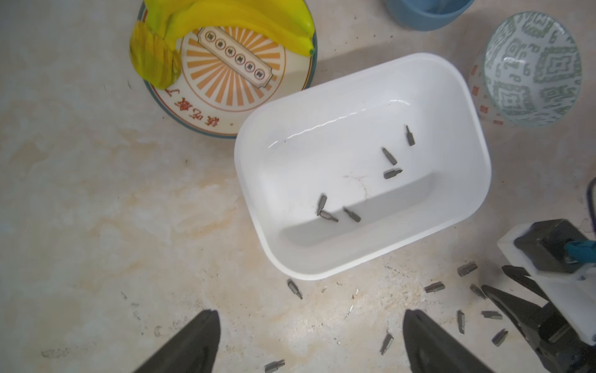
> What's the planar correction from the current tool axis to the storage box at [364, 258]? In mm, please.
58 millimetres to the right / 52 millimetres down
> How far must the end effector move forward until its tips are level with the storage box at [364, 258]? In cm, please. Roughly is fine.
9 centimetres
